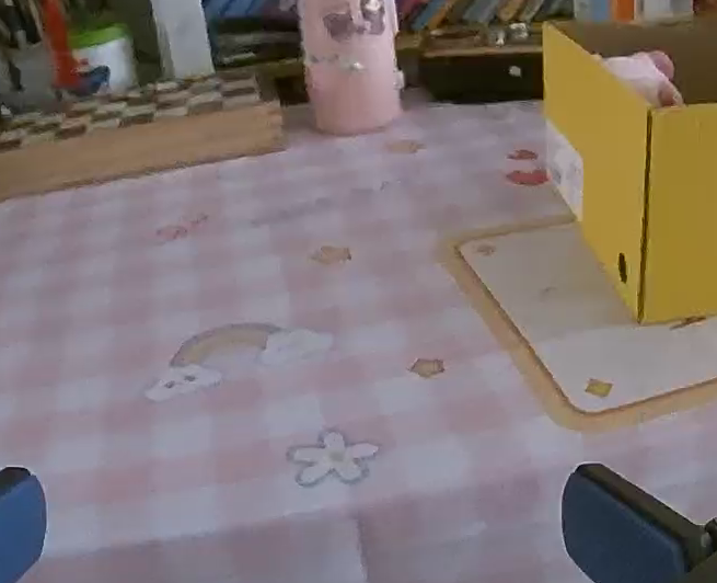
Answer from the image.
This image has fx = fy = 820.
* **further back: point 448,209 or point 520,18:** Point 520,18.
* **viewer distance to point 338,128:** 72.8 cm.
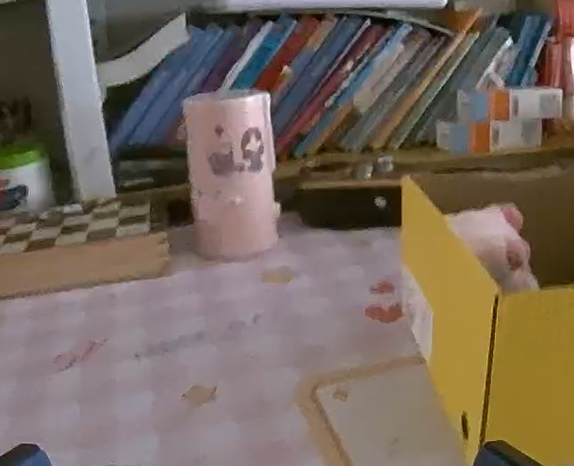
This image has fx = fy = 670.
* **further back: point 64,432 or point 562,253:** Point 562,253.
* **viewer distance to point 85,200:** 75.8 cm.
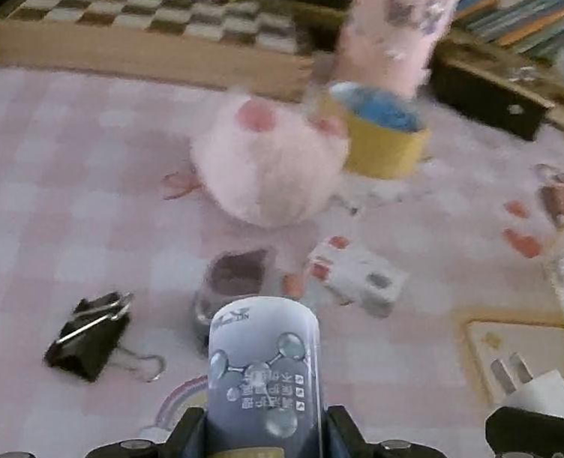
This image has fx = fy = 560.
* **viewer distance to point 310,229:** 36.1 cm.
